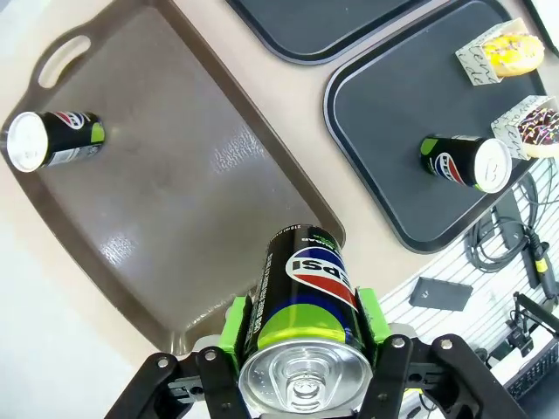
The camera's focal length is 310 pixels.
* **the spot at column 288, row 313 range from camera:** 4 in
* **the spot at column 341, row 353 range from camera:** 4 in
* **the spot at column 306, row 204 range from camera:** 14 in
* **the spot at column 437, row 147 range from camera:** 12 in
* **the spot at column 113, row 37 range from camera:** 11 in
